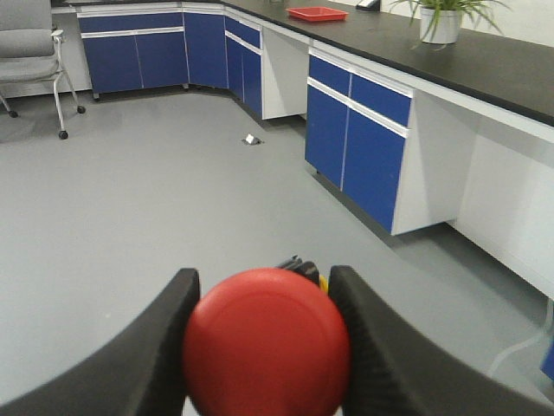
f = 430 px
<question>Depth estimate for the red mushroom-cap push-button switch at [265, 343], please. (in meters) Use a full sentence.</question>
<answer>Along the camera's viewing axis, the red mushroom-cap push-button switch at [265, 343] is 0.10 m out.</answer>
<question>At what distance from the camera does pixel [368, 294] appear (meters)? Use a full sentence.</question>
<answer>In this image, the depth of pixel [368, 294] is roughly 0.10 m.</answer>
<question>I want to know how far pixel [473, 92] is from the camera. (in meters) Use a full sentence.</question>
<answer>Pixel [473, 92] has a depth from the camera of 1.21 m.</answer>
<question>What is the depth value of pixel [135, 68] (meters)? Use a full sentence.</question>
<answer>From where the picture was taken, pixel [135, 68] is about 3.52 m away.</answer>
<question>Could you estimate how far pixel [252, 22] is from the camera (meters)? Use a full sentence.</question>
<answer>The depth of pixel [252, 22] is 2.79 m.</answer>
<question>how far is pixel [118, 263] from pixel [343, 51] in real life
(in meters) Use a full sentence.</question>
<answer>The vector from pixel [343, 51] to pixel [118, 263] has a length of 1.28 m.</answer>
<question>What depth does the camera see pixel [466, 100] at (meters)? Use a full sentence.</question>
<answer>The z-distance from the camera to pixel [466, 100] is 1.24 m.</answer>
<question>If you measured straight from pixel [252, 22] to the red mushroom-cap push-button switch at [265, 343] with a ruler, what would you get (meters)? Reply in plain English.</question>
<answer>Straight-line distance, pixel [252, 22] to the red mushroom-cap push-button switch at [265, 343]: 2.92 m.</answer>
